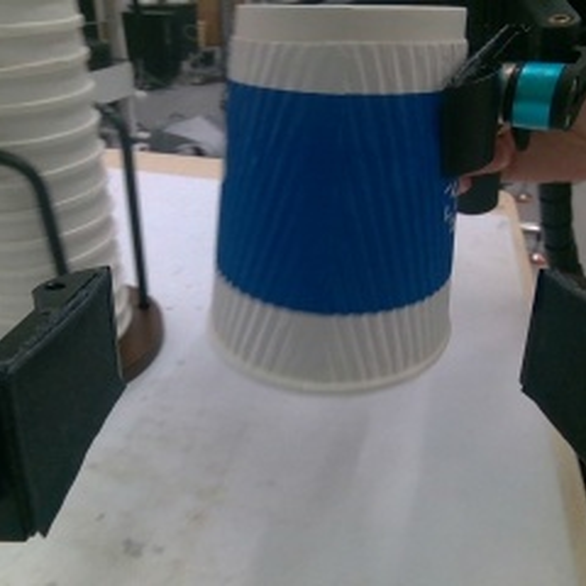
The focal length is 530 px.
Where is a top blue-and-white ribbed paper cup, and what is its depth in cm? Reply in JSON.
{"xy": [328, 311], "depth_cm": 13.1}
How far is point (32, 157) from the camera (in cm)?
22.0
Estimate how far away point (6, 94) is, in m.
0.206
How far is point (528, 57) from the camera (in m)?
0.137
